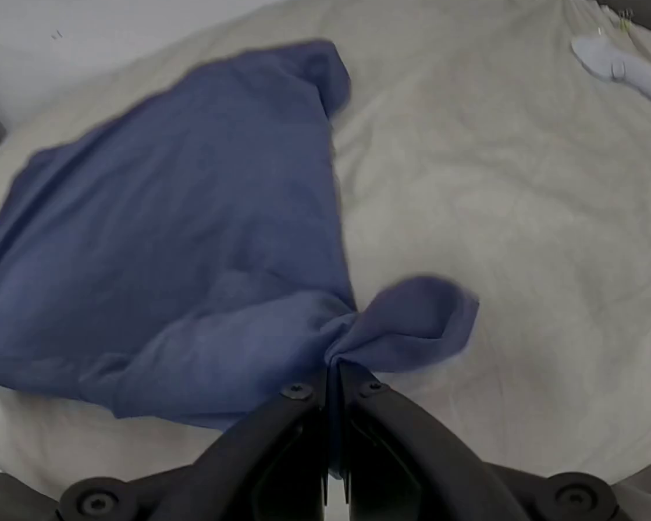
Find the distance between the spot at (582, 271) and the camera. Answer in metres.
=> 0.156
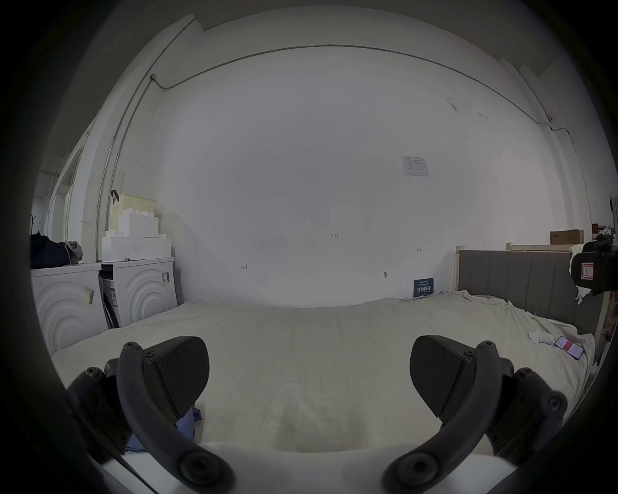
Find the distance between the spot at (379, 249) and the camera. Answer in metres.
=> 1.173
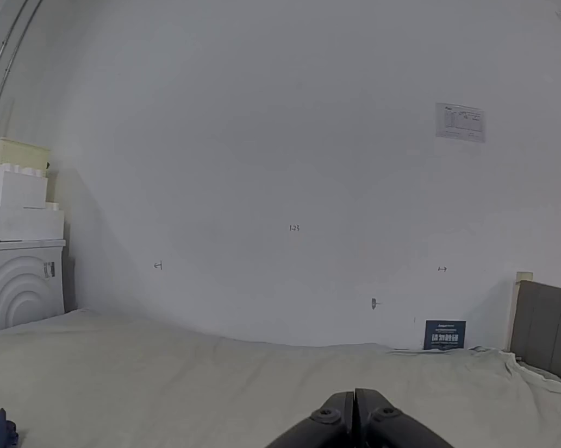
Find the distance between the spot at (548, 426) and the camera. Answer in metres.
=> 0.384
